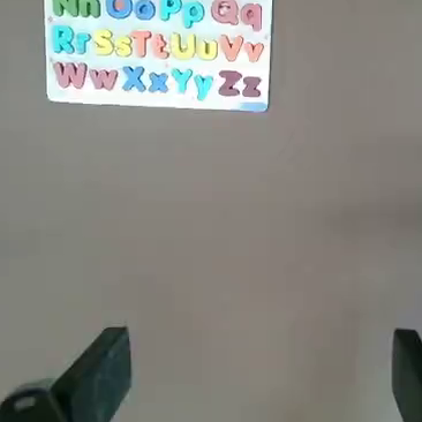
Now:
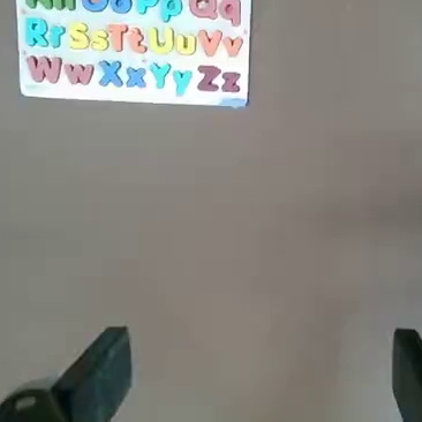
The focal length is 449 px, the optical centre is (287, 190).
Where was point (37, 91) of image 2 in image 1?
[63, 96]
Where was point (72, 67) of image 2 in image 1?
[96, 73]
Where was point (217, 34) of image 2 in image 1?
[238, 39]
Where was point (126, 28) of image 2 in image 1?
[149, 34]
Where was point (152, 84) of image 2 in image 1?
[174, 89]
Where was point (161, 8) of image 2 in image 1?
[184, 14]
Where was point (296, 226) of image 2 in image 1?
[316, 230]
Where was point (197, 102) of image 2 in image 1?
[218, 106]
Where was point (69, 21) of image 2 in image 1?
[94, 28]
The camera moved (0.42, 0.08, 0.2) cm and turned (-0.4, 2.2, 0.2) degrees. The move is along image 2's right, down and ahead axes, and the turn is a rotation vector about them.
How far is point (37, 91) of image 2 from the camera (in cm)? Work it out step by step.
In image 1: (63, 96)
Lens distortion: small
Without the rotation = (63, 96) rotated by (0.4, -2.2, -0.2) degrees = (40, 92)
Shift in x = 40 - 37 = 3 px, too small to triangulate
Depth by eye ≈ 59.2 cm
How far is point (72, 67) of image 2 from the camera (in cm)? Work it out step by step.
In image 1: (96, 73)
Lens distortion: small
Without the rotation = (96, 73) rotated by (0.4, -2.2, -0.2) degrees = (74, 68)
Shift in x = 74 - 72 = 2 px, too small to triangulate
Depth by eye ≈ 58.6 cm
